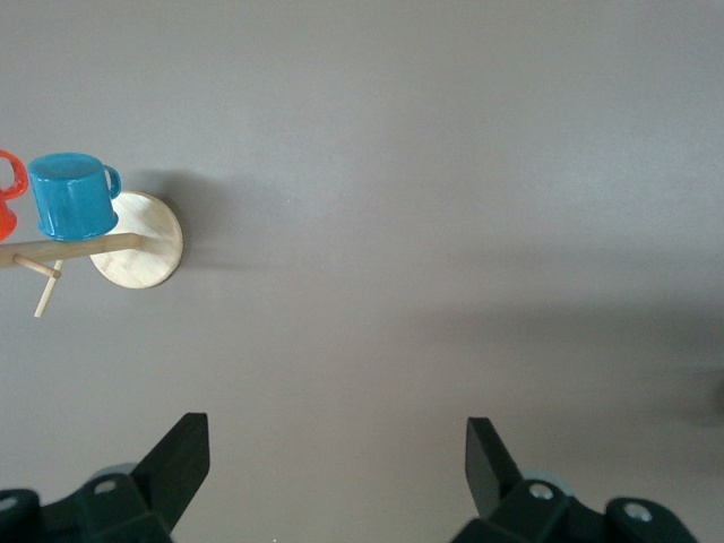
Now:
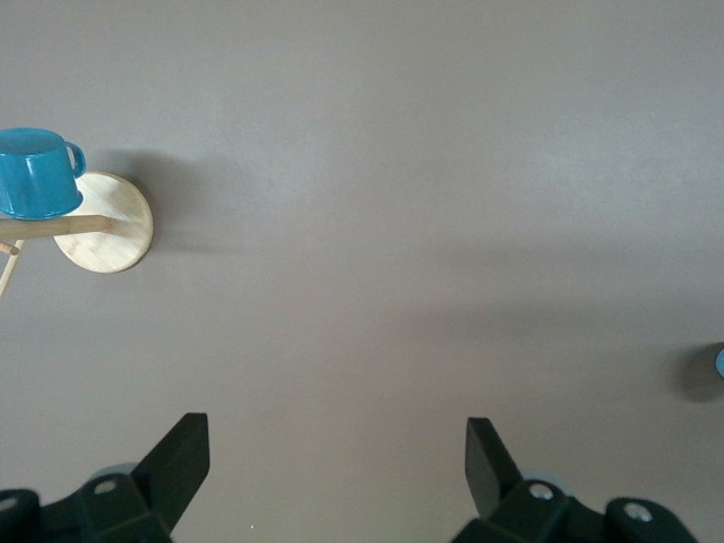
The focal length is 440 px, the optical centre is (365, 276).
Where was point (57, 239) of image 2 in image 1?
[93, 257]
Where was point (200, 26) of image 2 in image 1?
[231, 50]
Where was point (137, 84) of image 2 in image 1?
[170, 106]
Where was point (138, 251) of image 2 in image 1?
[168, 268]
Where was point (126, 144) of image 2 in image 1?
[158, 164]
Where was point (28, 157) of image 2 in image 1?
[70, 182]
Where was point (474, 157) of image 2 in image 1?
[500, 176]
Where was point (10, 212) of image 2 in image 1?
[51, 233]
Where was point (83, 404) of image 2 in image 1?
[113, 415]
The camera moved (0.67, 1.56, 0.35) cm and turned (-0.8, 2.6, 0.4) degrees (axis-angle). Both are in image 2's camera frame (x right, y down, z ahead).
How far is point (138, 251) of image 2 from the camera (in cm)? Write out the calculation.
Match in image 1: (168, 268)
Lens distortion: small
Without the rotation = (168, 268) rotated by (0.8, -2.6, -0.4) degrees = (143, 263)
Shift in y = 263 - 251 = 12 px
Pixels from centre = 263 - 276 = -13 px
Depth = (focal length * move down - pixels from centre * move ahead) / shift = (440 * 1.56 - (-13) * 0.35) / 12 = (686.4 - (-4.55)) / 12 = 690.95 / 12 = 57.6 cm
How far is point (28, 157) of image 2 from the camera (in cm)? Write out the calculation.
Match in image 1: (70, 182)
Lens distortion: small
Without the rotation = (70, 182) rotated by (0.8, -2.6, -0.4) degrees = (38, 175)
Shift in y = 175 - 157 = 18 px
Pixels from centre = 175 - 276 = -101 px
Depth = (focal length * move down - pixels from centre * move ahead) / shift = (440 * 1.56 - (-101) * 0.35) / 18 = (686.4 - (-35.35)) / 18 = 721.75 / 18 = 40.1 cm
